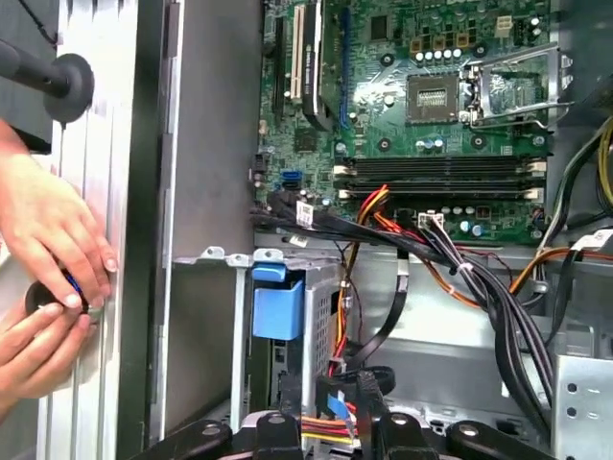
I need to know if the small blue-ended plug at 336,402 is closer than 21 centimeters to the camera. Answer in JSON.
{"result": true}
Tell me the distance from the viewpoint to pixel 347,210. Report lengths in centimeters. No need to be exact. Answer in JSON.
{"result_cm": 34}
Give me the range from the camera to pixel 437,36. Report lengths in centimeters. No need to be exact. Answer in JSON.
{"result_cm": 32}
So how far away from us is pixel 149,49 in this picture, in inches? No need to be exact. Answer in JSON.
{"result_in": 8}
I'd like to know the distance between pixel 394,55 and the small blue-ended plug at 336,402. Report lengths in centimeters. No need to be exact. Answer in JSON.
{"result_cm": 29}
